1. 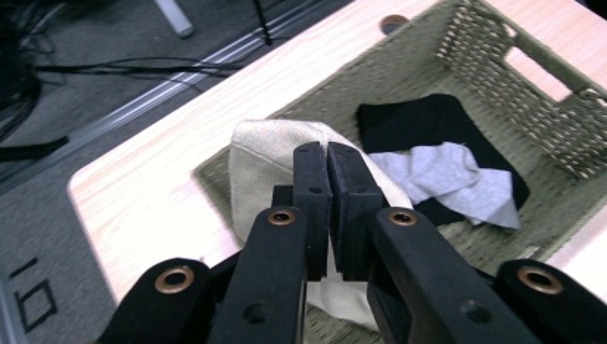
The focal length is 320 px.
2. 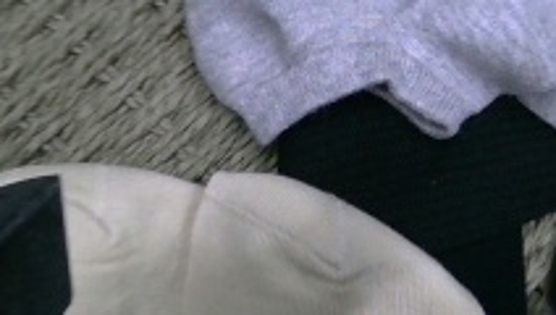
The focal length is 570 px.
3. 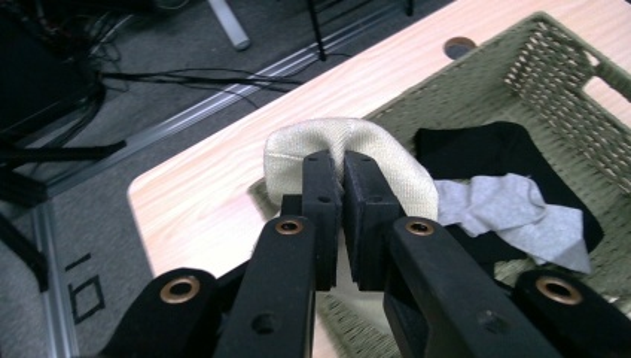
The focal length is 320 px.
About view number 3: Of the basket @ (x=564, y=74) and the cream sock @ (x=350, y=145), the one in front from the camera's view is the cream sock.
